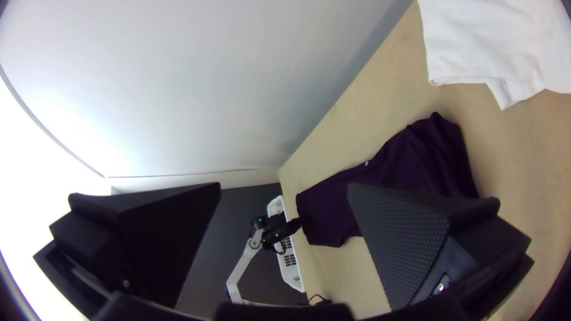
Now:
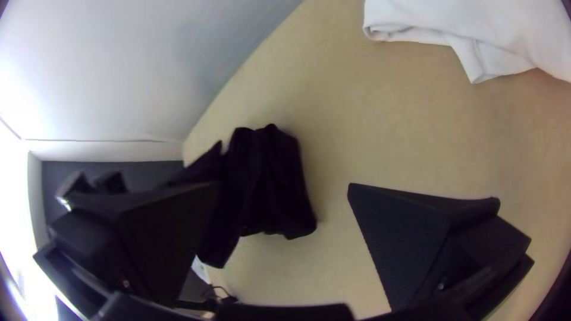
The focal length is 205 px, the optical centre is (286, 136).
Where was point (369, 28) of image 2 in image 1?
[432, 81]
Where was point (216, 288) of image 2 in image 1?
[313, 296]
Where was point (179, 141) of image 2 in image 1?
[273, 167]
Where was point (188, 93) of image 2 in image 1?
[281, 125]
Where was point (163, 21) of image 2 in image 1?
[255, 72]
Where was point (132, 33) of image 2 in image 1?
[228, 84]
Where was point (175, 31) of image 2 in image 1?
[267, 78]
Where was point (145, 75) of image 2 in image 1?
[241, 116]
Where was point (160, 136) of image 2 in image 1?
[252, 163]
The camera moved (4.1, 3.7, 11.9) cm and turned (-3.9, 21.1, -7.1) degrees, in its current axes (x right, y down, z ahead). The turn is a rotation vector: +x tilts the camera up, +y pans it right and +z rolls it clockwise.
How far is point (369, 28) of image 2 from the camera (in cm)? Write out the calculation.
Same point in image 1: (432, 81)
Lens distortion: too large to triangulate
Estimated depth ≈ 19.3 cm
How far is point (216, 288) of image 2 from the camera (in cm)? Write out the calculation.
Same point in image 1: (313, 296)
Lens distortion: too large to triangulate
Estimated depth ≈ 68.3 cm
